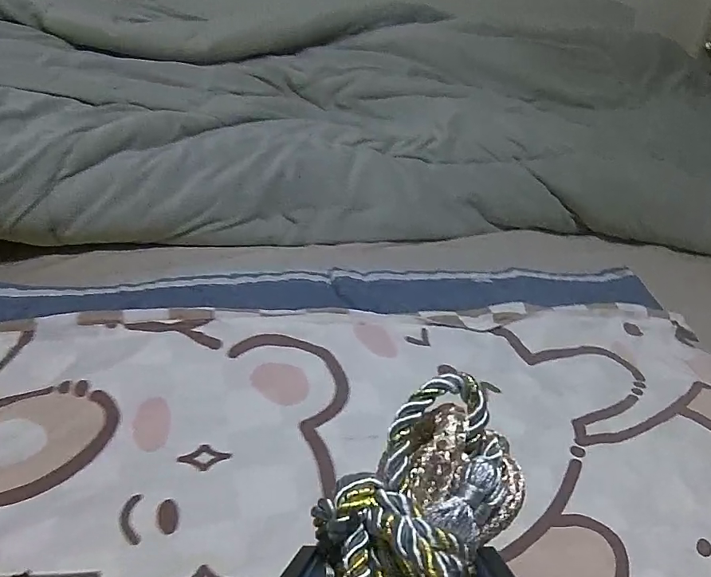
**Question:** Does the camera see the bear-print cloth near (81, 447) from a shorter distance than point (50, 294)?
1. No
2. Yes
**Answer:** 2. Yes

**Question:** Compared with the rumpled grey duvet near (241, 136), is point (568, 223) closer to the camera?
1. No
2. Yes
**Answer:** 1. No

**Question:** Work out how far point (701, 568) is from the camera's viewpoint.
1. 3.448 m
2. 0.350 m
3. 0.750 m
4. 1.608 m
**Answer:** 2. 0.350 m

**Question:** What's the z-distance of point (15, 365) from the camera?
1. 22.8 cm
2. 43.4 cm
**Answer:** 2. 43.4 cm

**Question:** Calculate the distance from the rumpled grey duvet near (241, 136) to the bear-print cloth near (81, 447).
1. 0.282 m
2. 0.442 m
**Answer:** 2. 0.442 m

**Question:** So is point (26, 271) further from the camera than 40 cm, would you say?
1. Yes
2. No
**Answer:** 1. Yes

